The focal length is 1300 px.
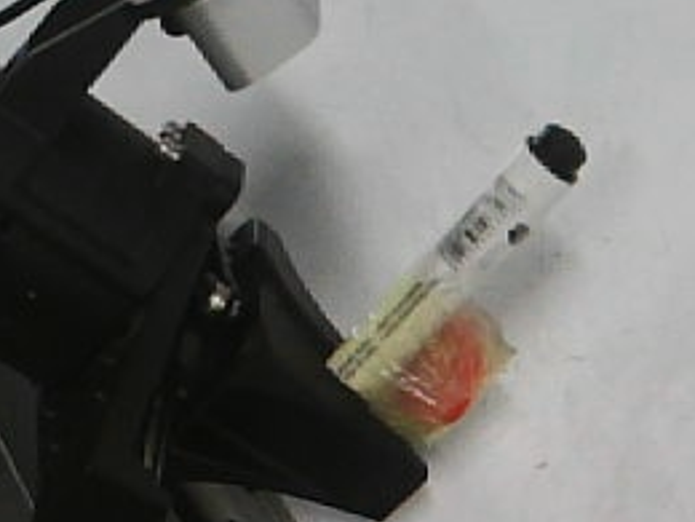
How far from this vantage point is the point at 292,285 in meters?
0.338

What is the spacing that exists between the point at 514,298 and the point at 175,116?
0.151 meters

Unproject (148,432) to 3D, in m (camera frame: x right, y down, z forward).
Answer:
(-0.041, 0.035, 0.275)

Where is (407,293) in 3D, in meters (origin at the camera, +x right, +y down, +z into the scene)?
(0.016, 0.008, 0.341)

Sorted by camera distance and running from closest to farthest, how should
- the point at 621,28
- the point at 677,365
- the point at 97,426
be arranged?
the point at 97,426, the point at 677,365, the point at 621,28

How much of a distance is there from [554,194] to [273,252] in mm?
74

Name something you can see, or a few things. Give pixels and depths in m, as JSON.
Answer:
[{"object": "marker", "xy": [487, 236], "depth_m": 0.340}]

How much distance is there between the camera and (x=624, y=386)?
332 mm

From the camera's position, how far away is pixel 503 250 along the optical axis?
1.133ft

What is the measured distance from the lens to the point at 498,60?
388 mm

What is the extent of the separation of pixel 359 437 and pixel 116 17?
11.7 centimetres

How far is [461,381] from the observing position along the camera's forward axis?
13.39 inches

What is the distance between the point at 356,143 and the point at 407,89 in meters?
0.023

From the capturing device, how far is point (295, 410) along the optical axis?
320mm

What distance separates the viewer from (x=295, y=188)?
412 mm

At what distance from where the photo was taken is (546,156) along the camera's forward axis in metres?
0.333

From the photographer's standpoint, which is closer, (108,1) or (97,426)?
(97,426)

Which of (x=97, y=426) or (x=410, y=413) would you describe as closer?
(x=97, y=426)
